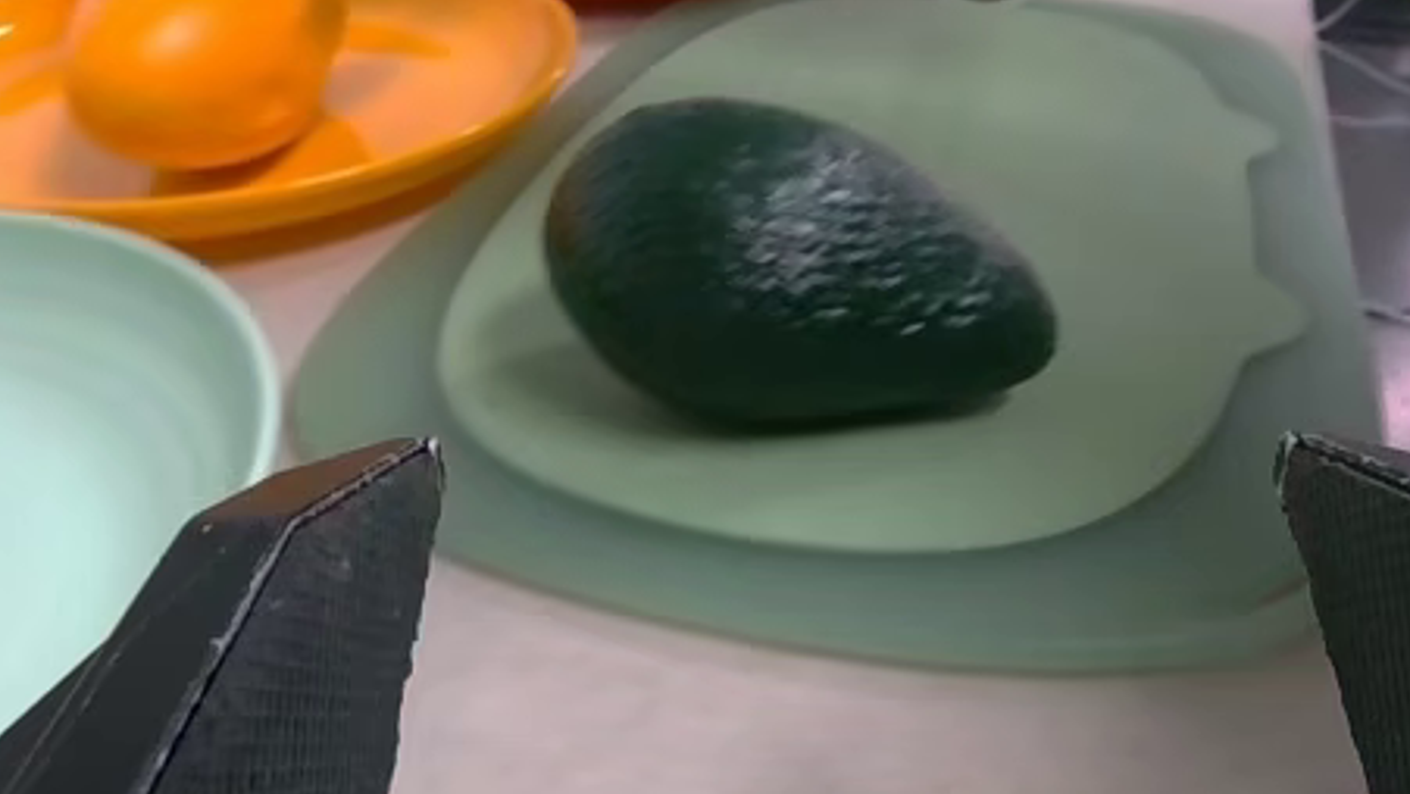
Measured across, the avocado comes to 5.6 centimetres.
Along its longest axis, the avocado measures 8.5 centimetres.
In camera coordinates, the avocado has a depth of 20.5 centimetres.
